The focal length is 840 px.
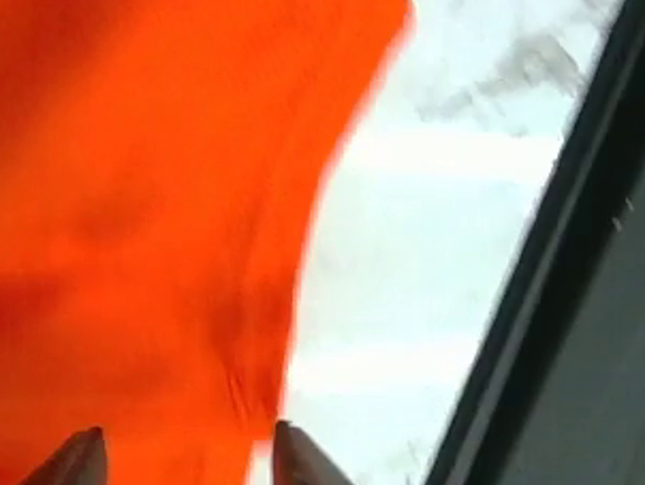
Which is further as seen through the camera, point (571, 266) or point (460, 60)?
point (571, 266)

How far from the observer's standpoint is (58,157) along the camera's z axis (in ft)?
0.52

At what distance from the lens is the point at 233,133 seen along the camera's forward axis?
178 millimetres

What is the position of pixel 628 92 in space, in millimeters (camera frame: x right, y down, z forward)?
(85, -41, 258)

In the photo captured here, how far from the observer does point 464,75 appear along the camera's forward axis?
0.22m

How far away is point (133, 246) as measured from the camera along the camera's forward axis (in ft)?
0.60

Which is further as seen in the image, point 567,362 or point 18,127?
point 567,362

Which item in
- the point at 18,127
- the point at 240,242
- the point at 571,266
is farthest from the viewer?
the point at 571,266

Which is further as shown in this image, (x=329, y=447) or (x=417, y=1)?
(x=329, y=447)

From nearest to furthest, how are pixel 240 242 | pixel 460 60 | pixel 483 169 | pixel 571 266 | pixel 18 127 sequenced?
pixel 18 127 < pixel 240 242 < pixel 460 60 < pixel 483 169 < pixel 571 266

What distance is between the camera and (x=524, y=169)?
0.812ft

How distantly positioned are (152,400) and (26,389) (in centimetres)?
3.0

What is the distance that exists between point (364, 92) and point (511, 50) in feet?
0.18

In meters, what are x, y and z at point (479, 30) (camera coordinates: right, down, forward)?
(0.037, -0.050, 0.217)

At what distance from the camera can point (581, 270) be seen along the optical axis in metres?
0.28

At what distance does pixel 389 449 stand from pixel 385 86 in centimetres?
12.4

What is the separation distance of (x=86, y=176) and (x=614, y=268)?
18.9cm

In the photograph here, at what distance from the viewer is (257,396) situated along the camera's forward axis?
0.20 meters

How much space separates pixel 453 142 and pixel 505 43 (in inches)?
1.03

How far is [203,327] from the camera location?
196mm

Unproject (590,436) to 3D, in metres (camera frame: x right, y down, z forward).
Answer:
(0.101, 0.074, 0.329)

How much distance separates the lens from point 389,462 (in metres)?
0.28

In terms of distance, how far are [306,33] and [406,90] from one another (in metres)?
0.05
